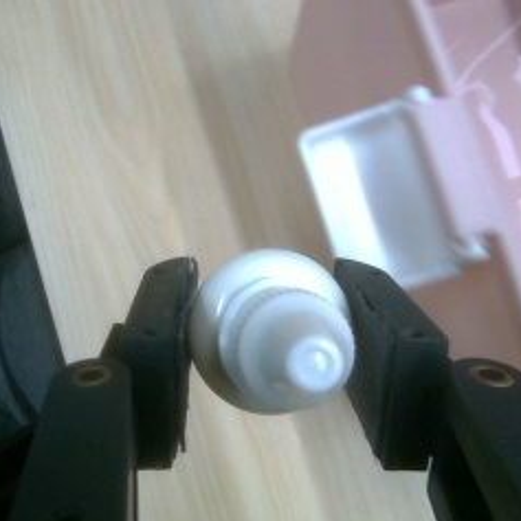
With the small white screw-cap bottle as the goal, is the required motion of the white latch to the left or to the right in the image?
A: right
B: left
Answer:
B
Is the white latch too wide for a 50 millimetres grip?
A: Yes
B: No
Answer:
B
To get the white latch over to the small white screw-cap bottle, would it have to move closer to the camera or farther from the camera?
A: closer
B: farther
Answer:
A
